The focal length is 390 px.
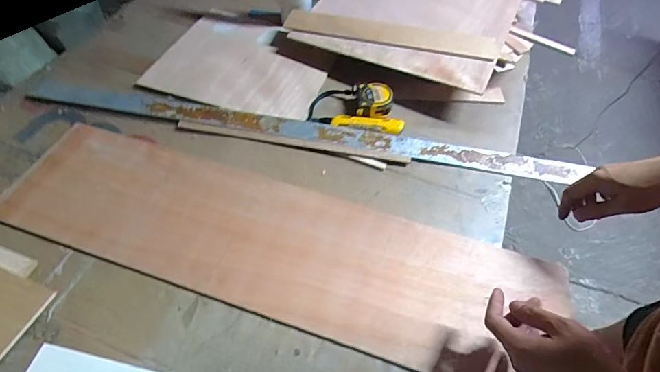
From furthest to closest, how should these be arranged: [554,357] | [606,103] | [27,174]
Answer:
[606,103]
[27,174]
[554,357]

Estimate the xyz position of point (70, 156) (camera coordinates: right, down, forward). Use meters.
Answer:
(-0.423, -0.049, 0.635)

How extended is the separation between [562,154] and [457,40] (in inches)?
47.52

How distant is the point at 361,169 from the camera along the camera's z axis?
0.648 meters

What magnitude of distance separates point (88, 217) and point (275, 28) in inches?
21.29

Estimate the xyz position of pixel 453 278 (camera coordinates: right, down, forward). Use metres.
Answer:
(0.168, 0.126, 0.533)

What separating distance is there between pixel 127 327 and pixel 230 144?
0.315 metres

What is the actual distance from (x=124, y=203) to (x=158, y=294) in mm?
160

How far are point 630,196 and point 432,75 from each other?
36.0 cm

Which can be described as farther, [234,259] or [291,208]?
[291,208]

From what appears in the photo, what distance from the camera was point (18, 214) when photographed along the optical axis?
1.828ft

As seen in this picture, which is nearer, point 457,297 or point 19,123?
point 457,297

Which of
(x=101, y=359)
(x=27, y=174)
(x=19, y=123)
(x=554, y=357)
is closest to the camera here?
(x=554, y=357)

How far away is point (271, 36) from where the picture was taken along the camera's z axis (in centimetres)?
82.4

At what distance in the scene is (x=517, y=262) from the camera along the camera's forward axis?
551 mm

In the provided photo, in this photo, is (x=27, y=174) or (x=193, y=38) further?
(x=193, y=38)

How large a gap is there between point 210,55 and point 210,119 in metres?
0.169

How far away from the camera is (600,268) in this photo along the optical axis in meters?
1.416

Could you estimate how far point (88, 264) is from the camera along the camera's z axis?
525 millimetres

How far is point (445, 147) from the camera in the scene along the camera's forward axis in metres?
0.667

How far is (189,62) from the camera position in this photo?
2.436ft

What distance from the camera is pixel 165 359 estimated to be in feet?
1.513

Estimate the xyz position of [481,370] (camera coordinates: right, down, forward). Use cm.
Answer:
(18.0, 21.9, 46.5)
